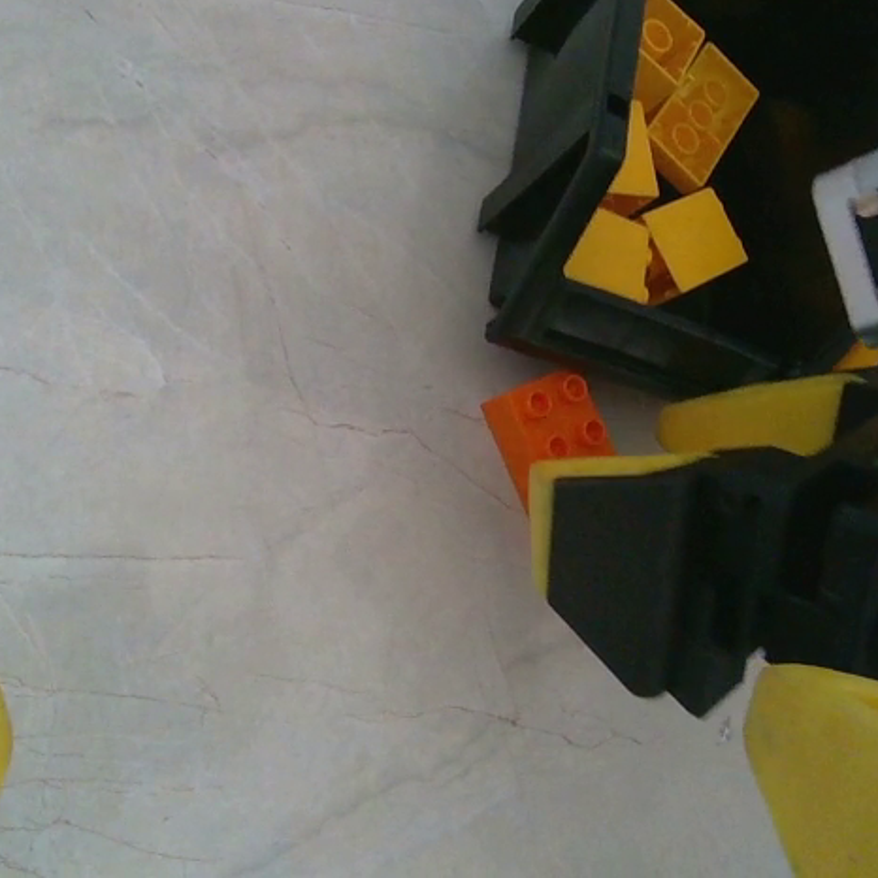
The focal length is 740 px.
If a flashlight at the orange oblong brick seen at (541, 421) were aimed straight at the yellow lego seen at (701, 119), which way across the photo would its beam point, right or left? Right.
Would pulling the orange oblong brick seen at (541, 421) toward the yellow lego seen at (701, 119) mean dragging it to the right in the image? Yes.
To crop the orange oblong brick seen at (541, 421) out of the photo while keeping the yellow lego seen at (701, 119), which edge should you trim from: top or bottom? Bottom.
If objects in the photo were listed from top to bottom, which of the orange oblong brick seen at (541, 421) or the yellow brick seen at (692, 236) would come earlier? The yellow brick.
